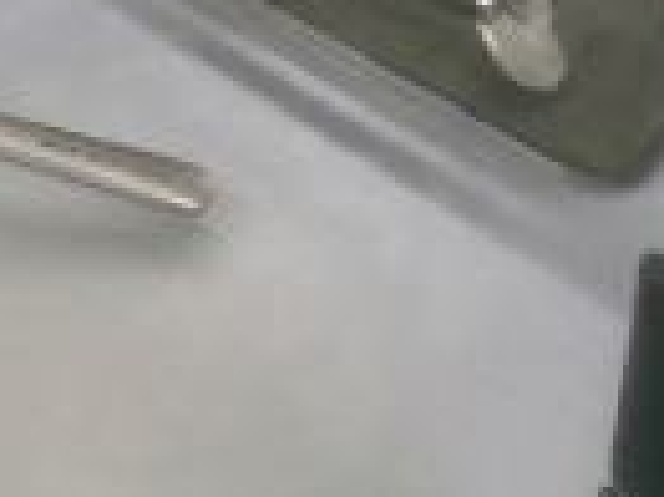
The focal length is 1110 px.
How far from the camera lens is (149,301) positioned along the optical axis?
9.17 inches

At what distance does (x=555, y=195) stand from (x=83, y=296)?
104 millimetres

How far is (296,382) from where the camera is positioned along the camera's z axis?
0.722ft

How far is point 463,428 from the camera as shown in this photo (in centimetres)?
21.4

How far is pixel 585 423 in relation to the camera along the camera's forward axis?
0.701ft

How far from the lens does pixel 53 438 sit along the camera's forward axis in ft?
0.702

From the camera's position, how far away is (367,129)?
26.1 cm

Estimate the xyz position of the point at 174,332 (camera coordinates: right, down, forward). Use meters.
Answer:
(-0.033, 0.018, 0.229)

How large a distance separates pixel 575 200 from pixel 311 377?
0.071 m

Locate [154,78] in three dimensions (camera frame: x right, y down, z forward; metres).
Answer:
(-0.045, -0.043, 0.275)

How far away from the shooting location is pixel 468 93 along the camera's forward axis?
0.254 m

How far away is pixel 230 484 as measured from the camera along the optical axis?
0.207 m

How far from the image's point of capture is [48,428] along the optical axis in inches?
8.48

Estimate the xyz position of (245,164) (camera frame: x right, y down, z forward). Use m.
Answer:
(-0.021, -0.019, 0.256)
